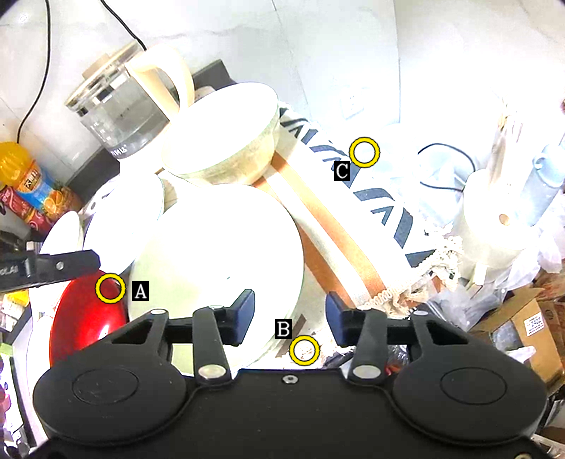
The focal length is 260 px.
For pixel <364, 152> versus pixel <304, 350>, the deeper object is pixel <364, 152>.
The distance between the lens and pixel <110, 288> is 0.212 m.
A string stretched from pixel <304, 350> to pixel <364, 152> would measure 0.808 m.
